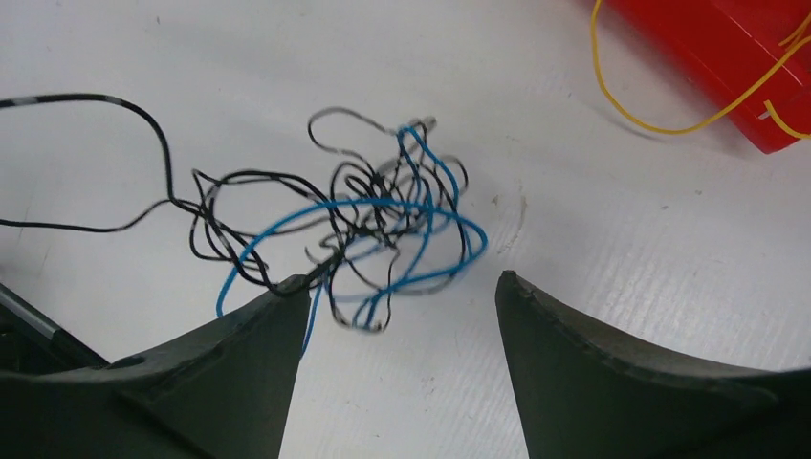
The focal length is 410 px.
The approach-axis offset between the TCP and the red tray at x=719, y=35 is 0.092 m.
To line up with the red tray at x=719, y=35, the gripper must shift right.
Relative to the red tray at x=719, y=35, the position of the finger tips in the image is lower.
